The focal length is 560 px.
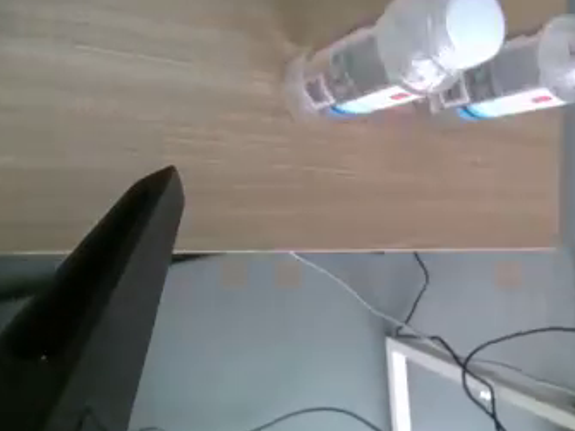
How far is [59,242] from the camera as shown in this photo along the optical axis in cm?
39.3

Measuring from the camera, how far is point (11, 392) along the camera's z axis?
0.08 m

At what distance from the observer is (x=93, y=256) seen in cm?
9.7

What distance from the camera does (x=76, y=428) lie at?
0.08 metres

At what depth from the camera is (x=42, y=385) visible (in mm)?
77

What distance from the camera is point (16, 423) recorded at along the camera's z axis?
73 millimetres

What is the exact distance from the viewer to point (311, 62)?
0.40 metres

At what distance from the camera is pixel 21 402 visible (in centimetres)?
7.5
